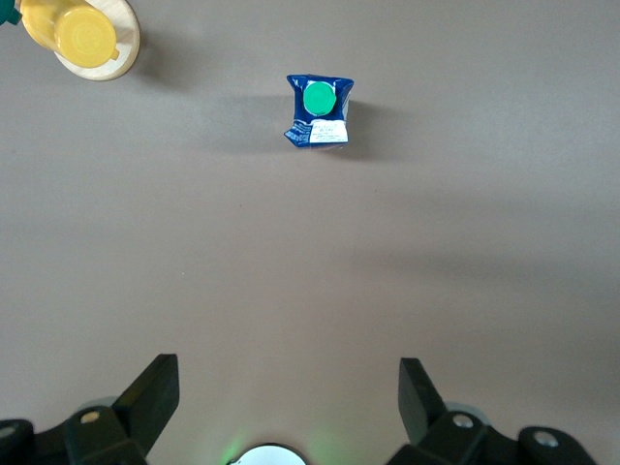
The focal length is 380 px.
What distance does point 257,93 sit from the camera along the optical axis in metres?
0.56

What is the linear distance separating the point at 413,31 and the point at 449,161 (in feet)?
0.64

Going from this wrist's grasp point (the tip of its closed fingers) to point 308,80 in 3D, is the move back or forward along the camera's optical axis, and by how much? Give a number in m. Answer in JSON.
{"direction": "forward", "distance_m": 0.212}

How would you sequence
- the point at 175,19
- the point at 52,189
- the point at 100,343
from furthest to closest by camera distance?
the point at 100,343, the point at 52,189, the point at 175,19

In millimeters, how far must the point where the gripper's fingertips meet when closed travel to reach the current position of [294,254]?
456

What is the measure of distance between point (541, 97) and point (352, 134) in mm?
283

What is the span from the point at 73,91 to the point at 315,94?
427 millimetres

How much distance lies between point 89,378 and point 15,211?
1.052 ft

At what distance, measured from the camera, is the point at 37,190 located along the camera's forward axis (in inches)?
23.87

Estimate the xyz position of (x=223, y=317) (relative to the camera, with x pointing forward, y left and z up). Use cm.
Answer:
(64.9, 15.5, -13.9)

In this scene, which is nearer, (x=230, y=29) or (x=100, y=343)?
(x=230, y=29)

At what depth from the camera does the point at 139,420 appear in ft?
0.39

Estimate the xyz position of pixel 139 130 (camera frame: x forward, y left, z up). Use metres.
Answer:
(0.580, 0.269, 0.165)

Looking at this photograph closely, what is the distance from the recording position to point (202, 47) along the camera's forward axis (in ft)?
1.80

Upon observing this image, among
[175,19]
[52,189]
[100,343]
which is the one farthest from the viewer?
[100,343]

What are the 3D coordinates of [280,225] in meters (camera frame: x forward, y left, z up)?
(0.608, 0.053, 0.019)

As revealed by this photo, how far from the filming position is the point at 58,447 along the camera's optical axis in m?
0.10

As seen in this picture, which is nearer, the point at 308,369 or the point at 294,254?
the point at 294,254

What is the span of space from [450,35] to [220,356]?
635 millimetres

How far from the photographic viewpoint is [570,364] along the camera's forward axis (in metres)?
0.65

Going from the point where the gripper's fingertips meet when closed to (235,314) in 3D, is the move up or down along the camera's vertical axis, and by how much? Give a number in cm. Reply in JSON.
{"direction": "down", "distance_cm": 7.2}

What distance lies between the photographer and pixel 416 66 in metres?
0.55

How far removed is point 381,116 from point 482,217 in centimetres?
22.7

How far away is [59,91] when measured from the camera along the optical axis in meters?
0.57

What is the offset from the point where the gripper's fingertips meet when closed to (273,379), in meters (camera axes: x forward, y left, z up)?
(0.510, 0.060, -0.194)

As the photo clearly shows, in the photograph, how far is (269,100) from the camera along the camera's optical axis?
564mm
